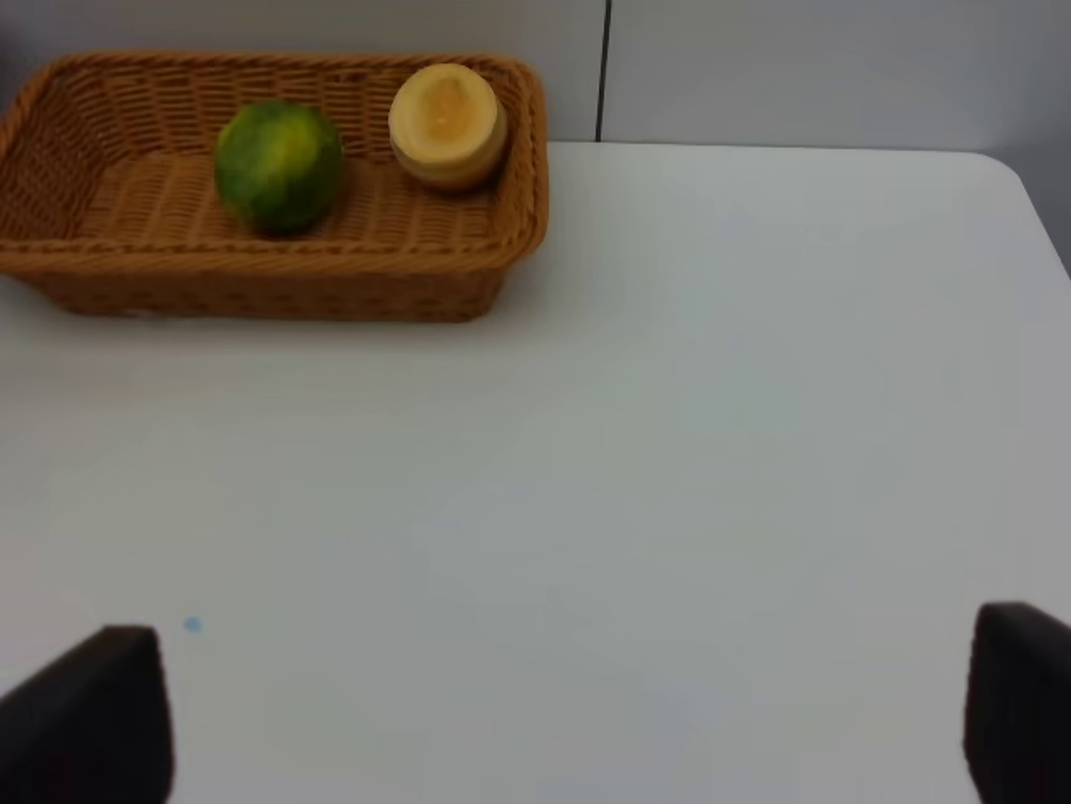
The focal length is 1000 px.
So the gripper opens to 98 millimeters. Is the green fruit seen at <280, 163> too wide for it?
A. Yes B. No
B
Which side of the image would the tan basket seen at <117, 226> move toward on its way to the green fruit seen at <280, 163>, the left or the right?
A. left B. right
B
